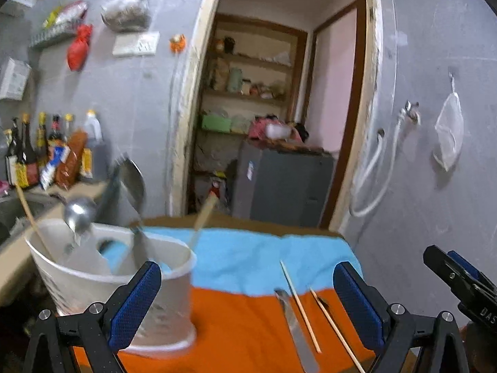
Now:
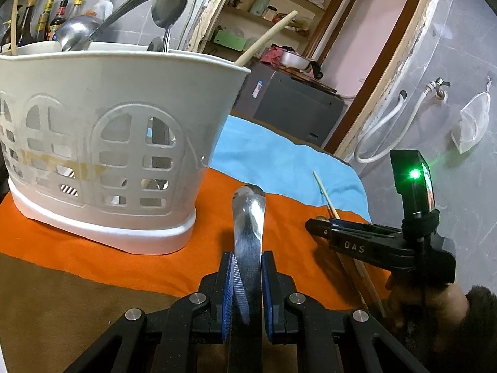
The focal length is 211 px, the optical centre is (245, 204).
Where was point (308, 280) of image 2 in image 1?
[289, 360]
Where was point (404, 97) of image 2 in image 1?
[382, 135]
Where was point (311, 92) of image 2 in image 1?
[299, 160]
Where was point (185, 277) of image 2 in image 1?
[194, 370]
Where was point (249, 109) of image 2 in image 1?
[247, 193]
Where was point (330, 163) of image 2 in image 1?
[316, 243]
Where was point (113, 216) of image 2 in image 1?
[142, 341]
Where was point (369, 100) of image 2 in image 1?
[351, 152]
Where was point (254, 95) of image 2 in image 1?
[249, 178]
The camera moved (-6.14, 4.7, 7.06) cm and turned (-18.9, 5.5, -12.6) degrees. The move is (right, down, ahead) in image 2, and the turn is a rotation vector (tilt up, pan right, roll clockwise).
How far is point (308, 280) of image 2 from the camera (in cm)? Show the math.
Same point in image 1: (289, 360)
Lens distortion: too large to triangulate
Depth by eye ≈ 18.1 cm
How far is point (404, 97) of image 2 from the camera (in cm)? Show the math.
Same point in image 1: (382, 135)
Lens distortion: too large to triangulate
Depth by eye ≈ 60.8 cm
